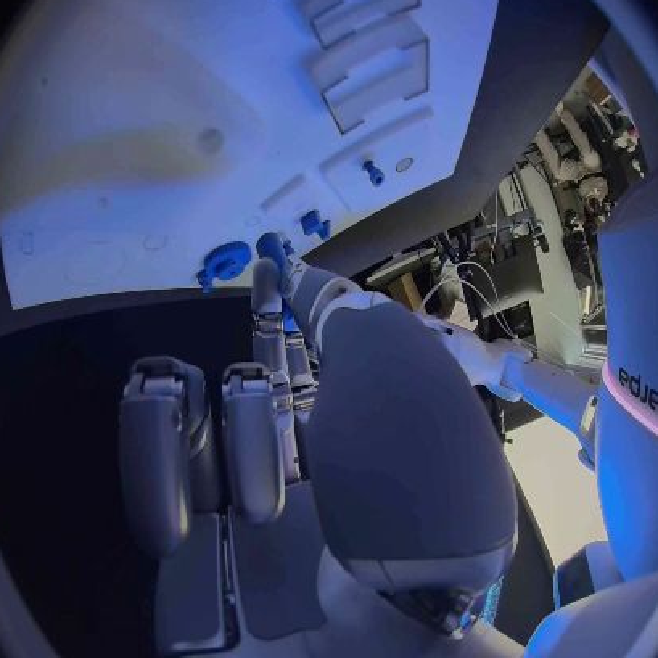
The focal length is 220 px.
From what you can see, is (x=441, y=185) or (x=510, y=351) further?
(x=510, y=351)

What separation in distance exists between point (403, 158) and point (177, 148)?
0.675 ft

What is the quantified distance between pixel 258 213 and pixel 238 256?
0.057 metres

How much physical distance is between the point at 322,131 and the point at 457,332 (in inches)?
13.90

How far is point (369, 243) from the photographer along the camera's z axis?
0.476 m

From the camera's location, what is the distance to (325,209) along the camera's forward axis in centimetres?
25.4

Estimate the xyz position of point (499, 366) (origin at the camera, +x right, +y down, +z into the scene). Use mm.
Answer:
(383, 61, 391)

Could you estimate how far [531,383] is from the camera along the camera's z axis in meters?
0.350

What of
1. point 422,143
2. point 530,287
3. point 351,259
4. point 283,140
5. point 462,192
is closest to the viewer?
point 283,140

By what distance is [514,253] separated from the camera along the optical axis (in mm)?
1119

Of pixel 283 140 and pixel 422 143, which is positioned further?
pixel 422 143

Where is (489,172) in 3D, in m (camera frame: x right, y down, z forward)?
(0.293, -0.239, 0.297)

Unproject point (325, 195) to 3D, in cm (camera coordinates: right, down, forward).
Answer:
(-0.4, -11.9, 22.5)

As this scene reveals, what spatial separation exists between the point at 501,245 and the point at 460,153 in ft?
4.586

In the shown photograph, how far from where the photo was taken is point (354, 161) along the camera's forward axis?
0.184m

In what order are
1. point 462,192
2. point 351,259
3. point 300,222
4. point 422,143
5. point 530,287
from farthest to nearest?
point 530,287 → point 351,259 → point 462,192 → point 300,222 → point 422,143

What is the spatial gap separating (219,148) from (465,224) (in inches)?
31.19

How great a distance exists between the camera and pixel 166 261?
0.196 meters

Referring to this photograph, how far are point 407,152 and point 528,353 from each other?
46.9 centimetres

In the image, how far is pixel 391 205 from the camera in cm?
33.1

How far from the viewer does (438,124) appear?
164 millimetres

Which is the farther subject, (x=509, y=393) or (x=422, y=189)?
(x=509, y=393)

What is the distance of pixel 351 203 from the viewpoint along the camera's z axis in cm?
26.1
